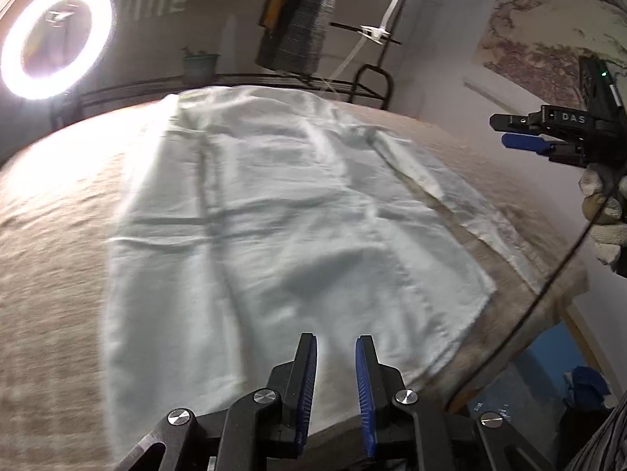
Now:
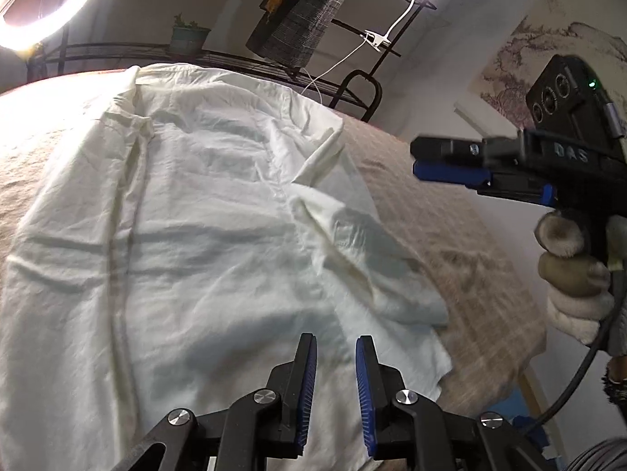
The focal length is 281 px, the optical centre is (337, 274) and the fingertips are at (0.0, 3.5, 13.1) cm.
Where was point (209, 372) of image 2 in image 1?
[301, 294]
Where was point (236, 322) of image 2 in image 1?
[318, 258]
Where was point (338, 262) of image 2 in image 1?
[388, 212]
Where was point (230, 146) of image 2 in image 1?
[278, 144]
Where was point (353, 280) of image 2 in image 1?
[402, 224]
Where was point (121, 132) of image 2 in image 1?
[185, 143]
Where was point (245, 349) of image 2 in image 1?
[328, 275]
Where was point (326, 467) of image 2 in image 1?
[404, 359]
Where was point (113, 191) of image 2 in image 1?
[196, 184]
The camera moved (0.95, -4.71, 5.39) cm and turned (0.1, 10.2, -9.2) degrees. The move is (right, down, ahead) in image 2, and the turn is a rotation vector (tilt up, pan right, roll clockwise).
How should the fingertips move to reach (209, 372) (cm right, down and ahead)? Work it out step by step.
In image 1: (301, 294)
Lens distortion: too large to triangulate
Depth ≈ 13.6 cm
Right of the camera ≈ -7.1 cm
Down from the camera ≈ 5.4 cm
Offset = (right, down, depth) − fingertips = (-7.1, 5.4, 13.6) − (0.0, 3.5, 13.1) = (-7.1, 1.9, 0.5) cm
Would closing now pinch that exact spot? no
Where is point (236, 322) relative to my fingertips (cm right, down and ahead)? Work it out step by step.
In image 1: (318, 258)
Lens distortion: small
Without the rotation = (318, 258) rotated by (-0.1, -10.2, 9.2) degrees = (270, 251)
Parallax in y = 251 − 322 = -71 px
Pixels from centre = 251 − 274 = -23 px
Depth = (focal length × move down − pixels from centre × move ahead) ÷ parallax = (281 × (-4.71) − (-23) × 5.39) ÷ (-71) = (-1323.51 − (-123.97)) ÷ (-71) = -1199.54 ÷ (-71) = 16.9 cm
Right of the camera ≈ -6.4 cm
Down from the camera ≈ 3.0 cm
Offset = (right, down, depth) − fingertips = (-6.4, 3.0, 16.9) − (0.0, 3.5, 13.1) = (-6.4, -0.5, 3.8) cm
Would closing now pinch that exact spot? no
